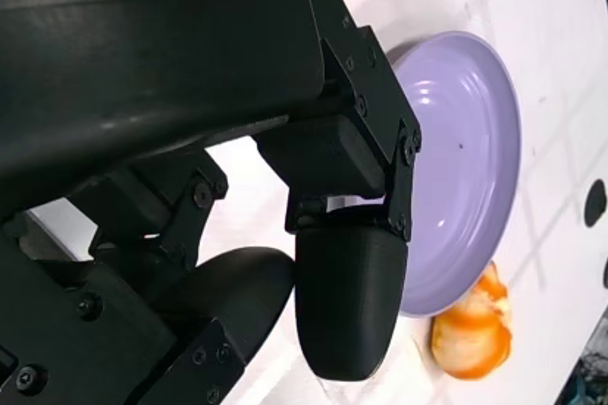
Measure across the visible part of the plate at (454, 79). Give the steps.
Real span ≈ 19.1 cm
Edge pixels: (456, 32), (463, 293)
Apparent span = √((463 - 456)² + (293 - 32)²) = 261 px
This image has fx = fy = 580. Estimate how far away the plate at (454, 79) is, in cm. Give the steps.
Distance = focal length · real span / apparent span = 580 · 19.1 / 261 = 42.4 cm
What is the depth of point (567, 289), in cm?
68.9
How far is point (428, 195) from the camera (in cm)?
42.9
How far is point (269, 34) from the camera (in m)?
0.09
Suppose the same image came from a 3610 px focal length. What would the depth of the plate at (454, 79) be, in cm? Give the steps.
Distance = focal length · real span / apparent span = 3610 · 19.1 / 261 = 264.2 cm
